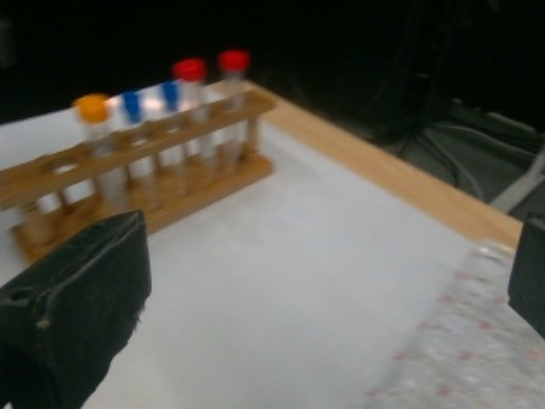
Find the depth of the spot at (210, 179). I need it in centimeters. 37.5 cm, roughly.
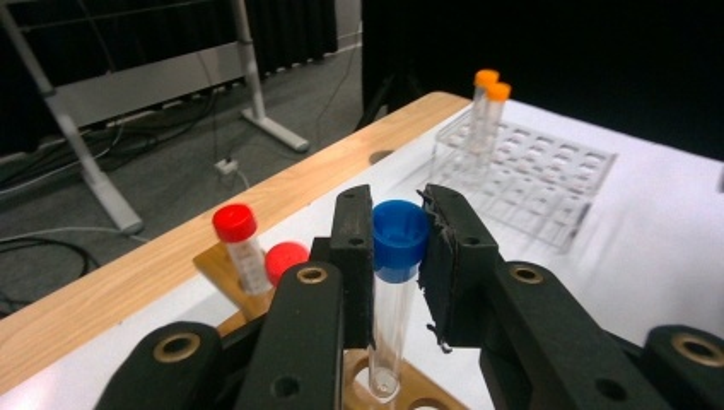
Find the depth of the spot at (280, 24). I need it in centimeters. 224.1 cm, roughly.
